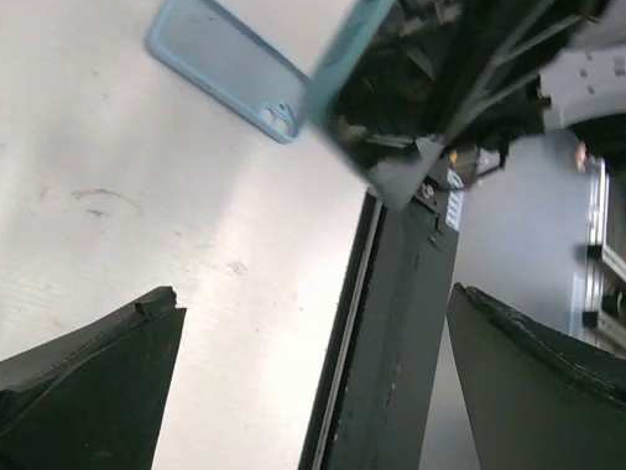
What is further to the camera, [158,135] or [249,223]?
[249,223]

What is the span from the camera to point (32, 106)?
1.071 feet

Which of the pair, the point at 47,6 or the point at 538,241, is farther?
the point at 538,241

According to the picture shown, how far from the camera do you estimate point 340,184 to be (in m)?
0.500

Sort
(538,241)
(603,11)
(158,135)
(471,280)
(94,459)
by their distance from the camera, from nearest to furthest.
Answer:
1. (94,459)
2. (603,11)
3. (158,135)
4. (471,280)
5. (538,241)

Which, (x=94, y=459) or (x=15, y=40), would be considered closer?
(x=94, y=459)

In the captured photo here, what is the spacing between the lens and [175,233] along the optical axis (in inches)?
14.97

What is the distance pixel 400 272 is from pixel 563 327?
0.399 meters

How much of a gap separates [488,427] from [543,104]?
0.437 m

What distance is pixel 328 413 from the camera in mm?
457

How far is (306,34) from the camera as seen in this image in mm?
490

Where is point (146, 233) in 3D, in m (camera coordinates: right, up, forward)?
(-0.125, 0.001, 0.366)

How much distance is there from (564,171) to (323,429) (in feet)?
2.194

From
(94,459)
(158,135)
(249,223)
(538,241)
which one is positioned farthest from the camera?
(538,241)

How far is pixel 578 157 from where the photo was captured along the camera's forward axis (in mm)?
908

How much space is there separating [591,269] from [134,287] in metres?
0.823

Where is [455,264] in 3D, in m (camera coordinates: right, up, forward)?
(0.180, -0.037, 0.608)

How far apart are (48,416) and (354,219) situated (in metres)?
0.441

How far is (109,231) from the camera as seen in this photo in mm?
349

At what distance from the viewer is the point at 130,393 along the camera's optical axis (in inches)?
4.24

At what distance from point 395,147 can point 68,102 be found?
10.02 inches

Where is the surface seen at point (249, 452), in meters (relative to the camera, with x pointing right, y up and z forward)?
(-0.052, -0.178, 0.395)

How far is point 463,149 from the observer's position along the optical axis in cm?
58.4
